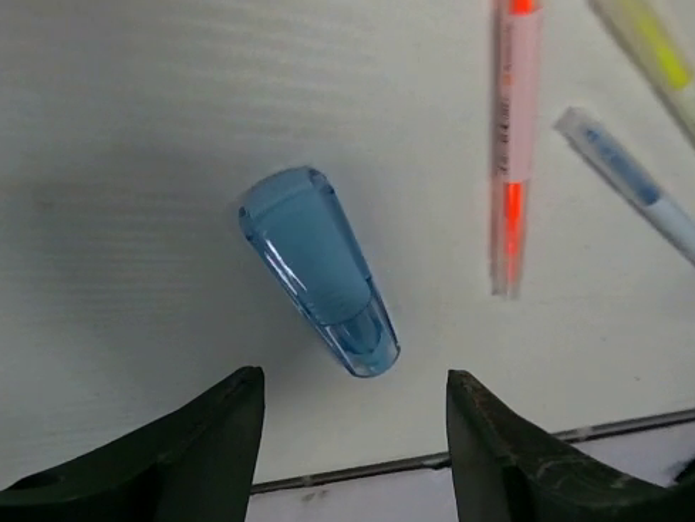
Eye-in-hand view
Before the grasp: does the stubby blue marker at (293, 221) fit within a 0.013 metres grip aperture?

No.

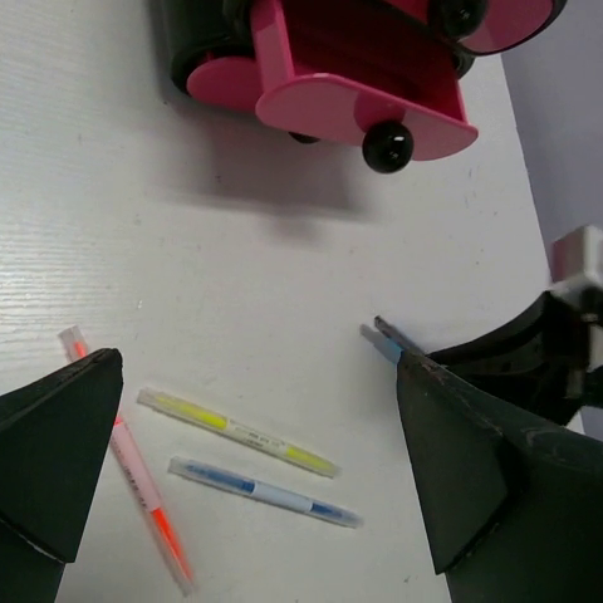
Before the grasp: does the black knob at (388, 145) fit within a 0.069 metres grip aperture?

Yes.

